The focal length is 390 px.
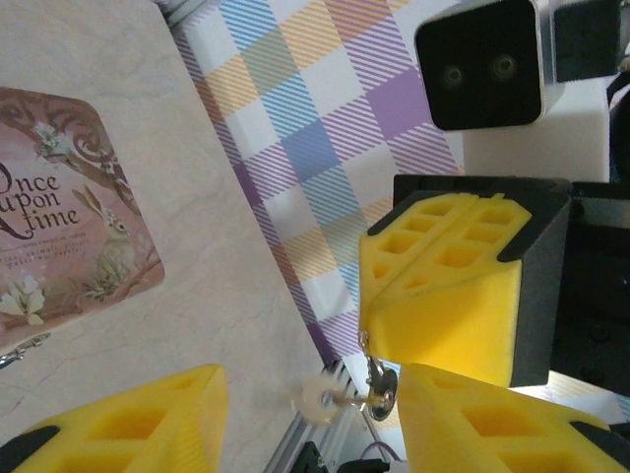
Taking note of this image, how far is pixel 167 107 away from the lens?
58.6 cm

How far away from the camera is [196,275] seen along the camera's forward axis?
512 mm

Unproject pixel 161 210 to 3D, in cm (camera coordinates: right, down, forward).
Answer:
(-19.1, -3.5, 50.0)

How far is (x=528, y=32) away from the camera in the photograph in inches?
4.63

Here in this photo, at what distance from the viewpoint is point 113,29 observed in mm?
542

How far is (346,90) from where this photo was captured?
66.3 centimetres

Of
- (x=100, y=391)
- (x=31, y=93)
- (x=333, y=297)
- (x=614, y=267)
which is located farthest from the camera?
(x=333, y=297)

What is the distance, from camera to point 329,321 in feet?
2.551

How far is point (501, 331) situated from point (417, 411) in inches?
1.31

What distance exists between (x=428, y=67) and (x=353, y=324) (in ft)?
2.181

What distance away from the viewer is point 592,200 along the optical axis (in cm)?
12.9

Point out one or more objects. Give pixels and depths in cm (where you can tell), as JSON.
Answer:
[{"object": "pale ring tag", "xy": [320, 402]}, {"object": "small grey key", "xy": [382, 392]}, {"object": "box lid", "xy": [69, 227], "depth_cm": 28.7}]

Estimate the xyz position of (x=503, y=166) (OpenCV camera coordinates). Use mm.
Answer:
(77, -28, 152)

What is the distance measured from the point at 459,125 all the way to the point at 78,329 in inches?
14.23

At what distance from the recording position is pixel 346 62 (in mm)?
652

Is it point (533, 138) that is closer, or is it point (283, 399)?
point (533, 138)

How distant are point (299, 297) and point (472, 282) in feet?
2.315

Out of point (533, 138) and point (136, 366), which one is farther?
point (136, 366)
